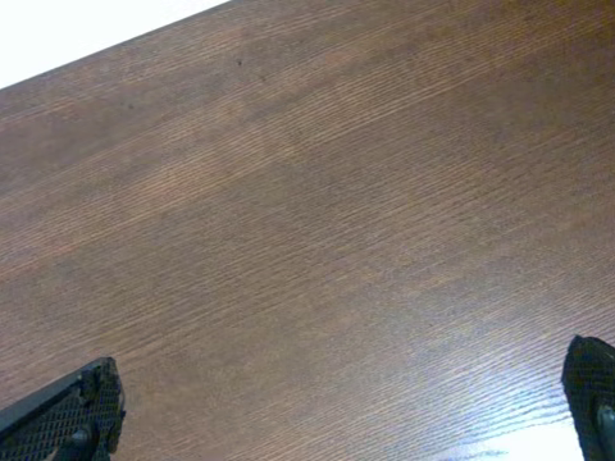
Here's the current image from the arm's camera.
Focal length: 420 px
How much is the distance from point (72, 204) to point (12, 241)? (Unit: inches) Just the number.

2.1

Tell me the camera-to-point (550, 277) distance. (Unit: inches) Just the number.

12.6

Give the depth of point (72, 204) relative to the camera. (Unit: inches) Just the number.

13.1

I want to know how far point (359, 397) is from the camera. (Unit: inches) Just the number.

12.2

